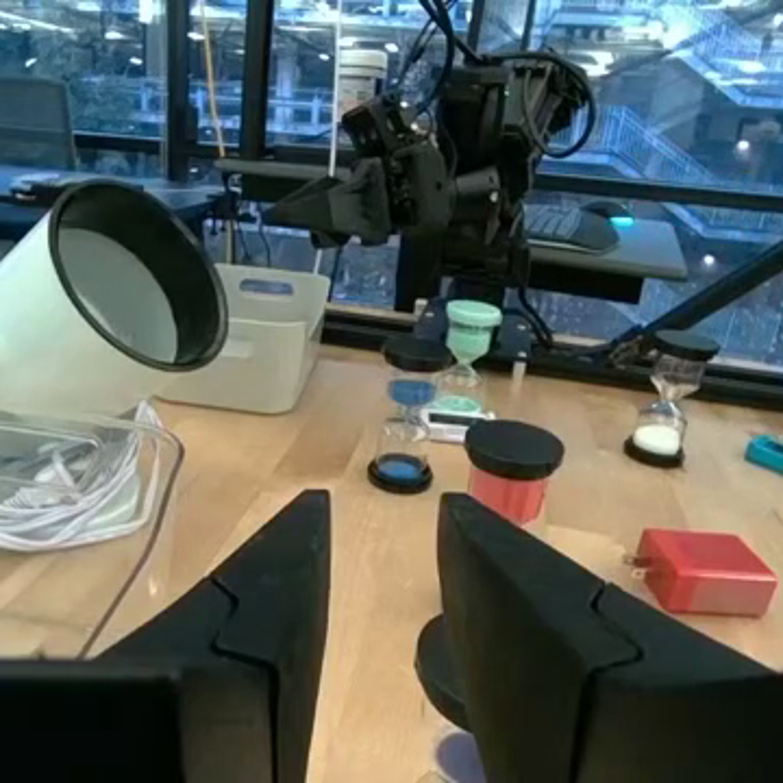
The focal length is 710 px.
sideways alignment to the red plug block at (x=707, y=577) (mm)	right: 198
Up/down to aim the fingers at the red plug block at (x=707, y=577) (camera frame)	down
measured depth of the red plug block at (x=707, y=577) (mm)	373
